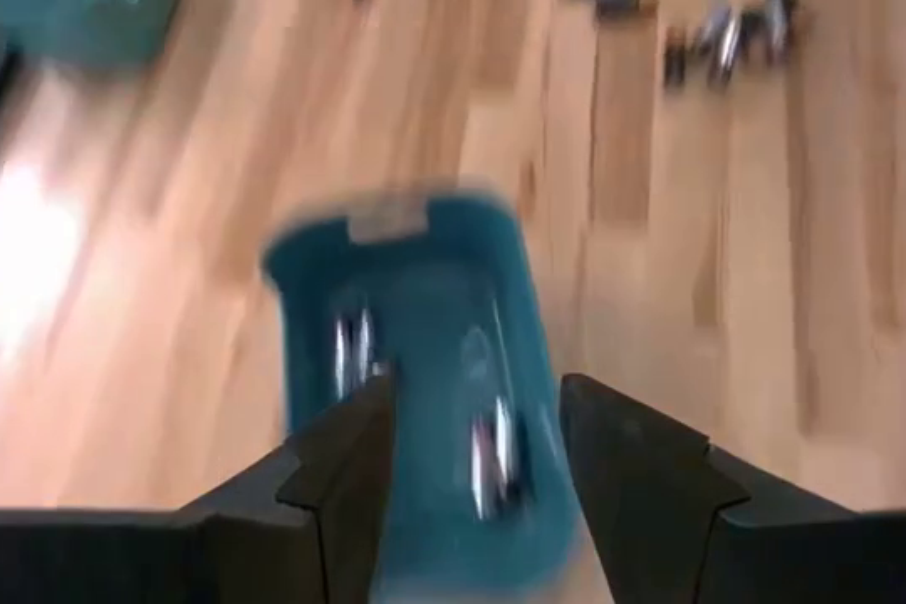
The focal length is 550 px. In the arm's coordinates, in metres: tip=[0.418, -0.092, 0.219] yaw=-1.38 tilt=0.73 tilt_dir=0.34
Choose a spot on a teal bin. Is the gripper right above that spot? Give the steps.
Teal bin: pixel (420, 369)
Spot straight below the gripper: (505, 477)
Offset right in the picture ~ -0.050 m
Offset up in the picture ~ 0.065 m
Picture right, in the arm's axes = (cos(yaw), sin(yaw)) = (cos(-1.38), sin(-1.38)) = (0.190, -0.982)
Picture up, in the arm's axes = (-sin(yaw), cos(yaw)) = (0.982, 0.190)
Move = offset right * picture right + offset up * picture up = -0.050 * (0.190, -0.982) + 0.065 * (0.982, 0.190) = (0.054, 0.061) m
New position = tip + move = (0.418, -0.092) + (0.054, 0.061) = (0.472, -0.031) m
Distance to move = sqrt(0.054**2 + 0.061**2) = 0.081 m
Lined up (within 0.02 m)? 0.081 >= 0.02, so no
